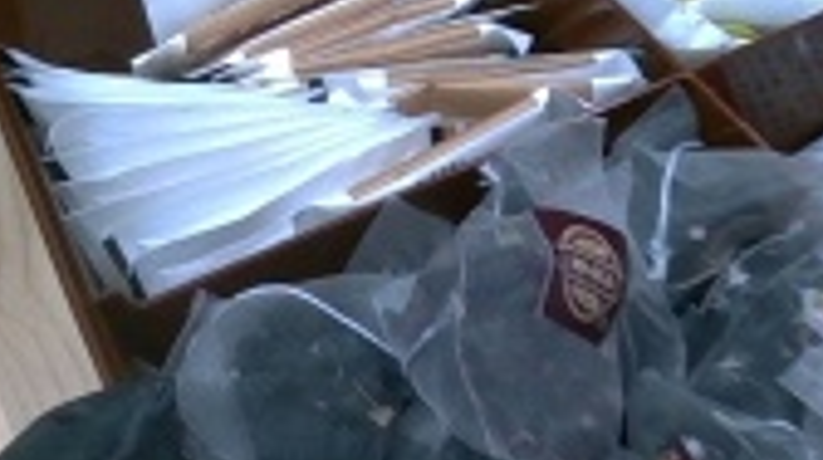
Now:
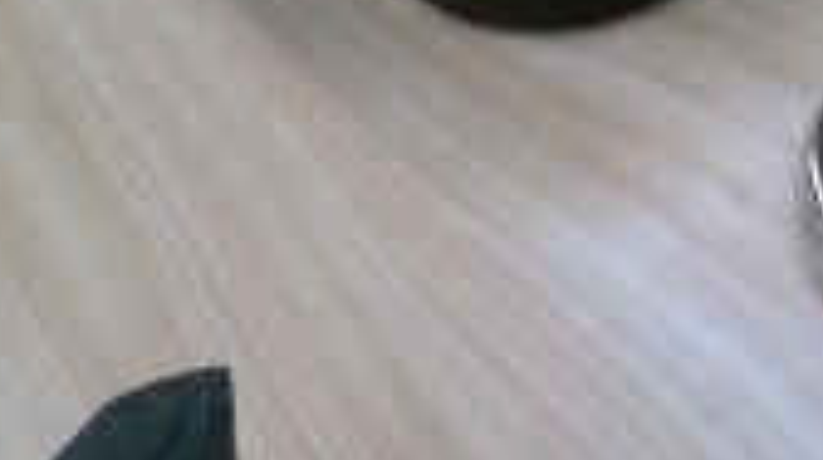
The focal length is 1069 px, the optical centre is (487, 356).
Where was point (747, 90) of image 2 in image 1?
out of view
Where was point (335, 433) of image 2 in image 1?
out of view
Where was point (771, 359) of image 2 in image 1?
out of view
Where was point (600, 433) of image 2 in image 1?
out of view
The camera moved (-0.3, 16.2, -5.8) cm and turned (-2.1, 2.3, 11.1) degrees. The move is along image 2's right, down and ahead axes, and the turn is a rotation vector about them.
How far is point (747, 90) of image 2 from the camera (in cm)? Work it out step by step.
In image 1: out of view, so can't triangulate
Estimated depth ≈ 22.1 cm
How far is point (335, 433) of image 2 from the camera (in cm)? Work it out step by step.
In image 1: out of view, so can't triangulate
Estimated depth ≈ 19.1 cm
